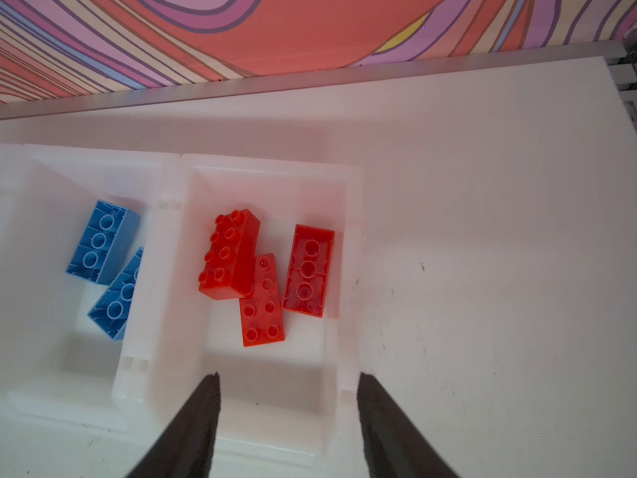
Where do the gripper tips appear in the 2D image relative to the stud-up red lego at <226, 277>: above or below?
below
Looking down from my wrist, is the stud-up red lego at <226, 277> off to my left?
yes
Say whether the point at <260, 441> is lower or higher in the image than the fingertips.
lower
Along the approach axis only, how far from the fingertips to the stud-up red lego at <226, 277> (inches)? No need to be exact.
4 in
